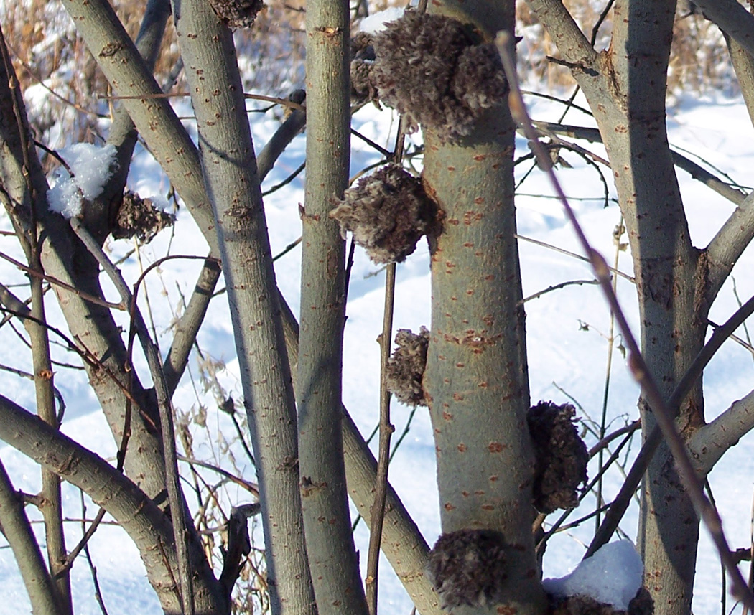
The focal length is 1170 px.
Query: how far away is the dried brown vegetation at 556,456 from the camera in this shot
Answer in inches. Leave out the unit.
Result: 23.0
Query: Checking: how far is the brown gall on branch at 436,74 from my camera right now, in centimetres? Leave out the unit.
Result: 51.5
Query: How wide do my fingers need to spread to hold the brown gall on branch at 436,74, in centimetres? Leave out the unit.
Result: 6.0
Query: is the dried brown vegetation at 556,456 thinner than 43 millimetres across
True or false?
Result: True
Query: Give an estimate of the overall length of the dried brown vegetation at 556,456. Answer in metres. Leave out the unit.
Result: 0.053
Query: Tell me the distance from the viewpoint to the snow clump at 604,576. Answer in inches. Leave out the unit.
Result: 23.2
